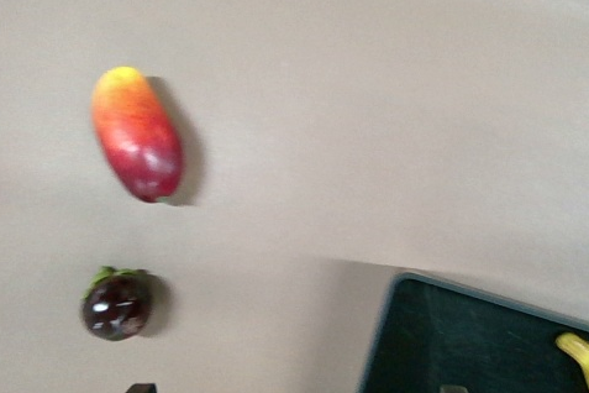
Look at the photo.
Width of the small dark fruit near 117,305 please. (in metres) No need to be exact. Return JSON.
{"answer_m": 0.06}

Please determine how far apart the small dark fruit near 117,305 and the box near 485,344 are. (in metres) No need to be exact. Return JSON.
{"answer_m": 0.33}

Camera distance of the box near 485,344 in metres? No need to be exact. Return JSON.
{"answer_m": 0.43}

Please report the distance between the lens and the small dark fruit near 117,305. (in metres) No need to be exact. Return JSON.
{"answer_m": 0.42}

